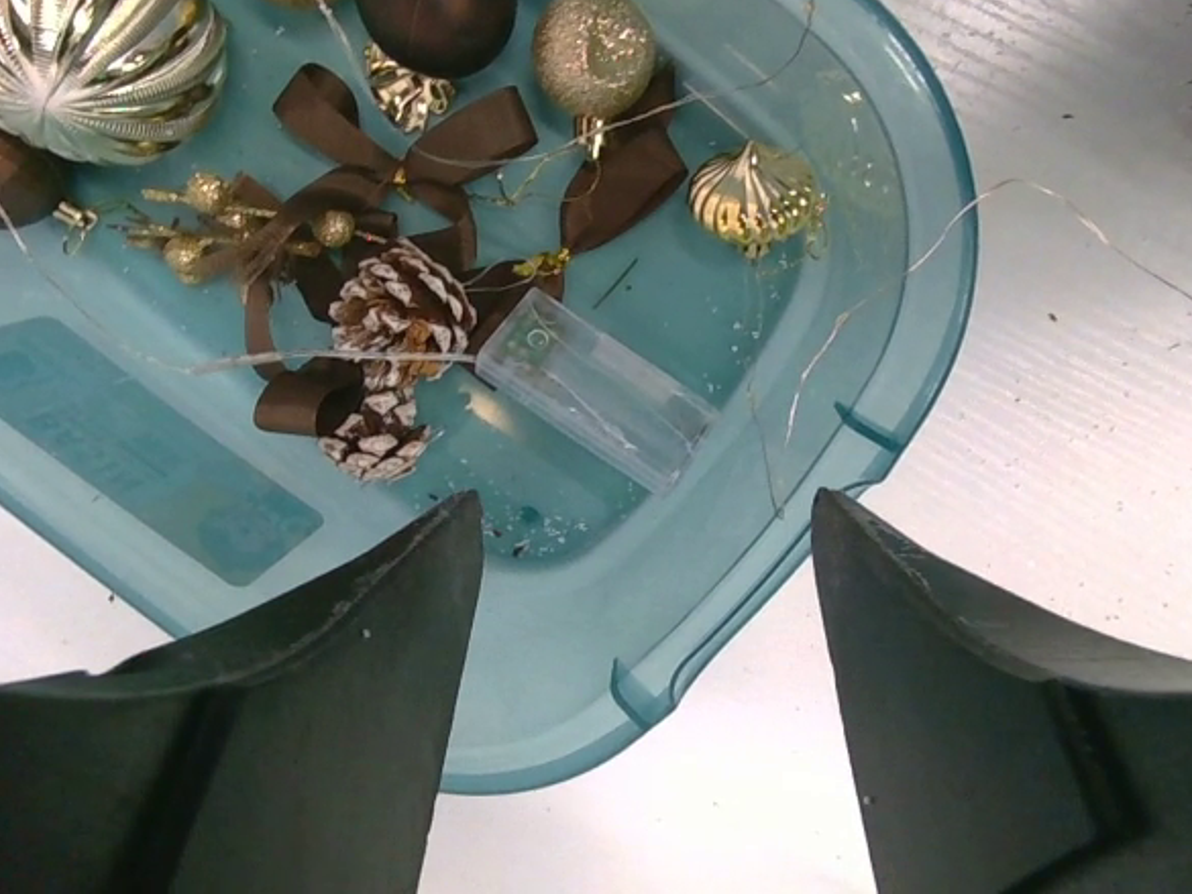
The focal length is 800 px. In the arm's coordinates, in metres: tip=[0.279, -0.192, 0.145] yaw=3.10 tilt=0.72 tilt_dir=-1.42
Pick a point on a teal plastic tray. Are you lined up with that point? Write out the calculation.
Teal plastic tray: pixel (139, 465)
Where the gripper would land if it went straight down: (711, 399)
Offset right in the picture: about -0.190 m
Offset up in the picture: about -0.020 m
Picture right, in the arm's axes = (cos(yaw), sin(yaw)) = (cos(3.10), sin(3.10)) = (-0.999, 0.042)
Picture up, in the arm's axes = (-sin(yaw), cos(yaw)) = (-0.042, -0.999)
Move = offset right * picture right + offset up * picture up = -0.190 * (-0.999, 0.042) + (-0.020) * (-0.042, -0.999) = (0.191, 0.012) m
New position = tip + move = (0.279, -0.192) + (0.191, 0.012) = (0.470, -0.180) m
Length of the move = sqrt(0.191^2 + 0.012^2) = 0.191 m
Lined up (within 0.02 m)? 0.191 >= 0.02, so no
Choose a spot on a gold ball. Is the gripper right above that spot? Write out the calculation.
Gold ball: pixel (596, 43)
Where the gripper would land if it went straight down: (711, 399)
Offset right in the picture: about -0.033 m
Offset up in the picture: about 0.110 m
Picture right, in the arm's axes = (cos(yaw), sin(yaw)) = (cos(3.10), sin(3.10)) = (-0.999, 0.042)
Picture up, in the arm's axes = (-sin(yaw), cos(yaw)) = (-0.042, -0.999)
Move = offset right * picture right + offset up * picture up = -0.033 * (-0.999, 0.042) + 0.110 * (-0.042, -0.999) = (0.028, -0.111) m
New position = tip + move = (0.279, -0.192) + (0.028, -0.111) = (0.307, -0.303) m
Length of the move = sqrt(0.028^2 + (-0.111)^2) = 0.114 m
Lined up (within 0.02 m)? 0.114 >= 0.02, so no
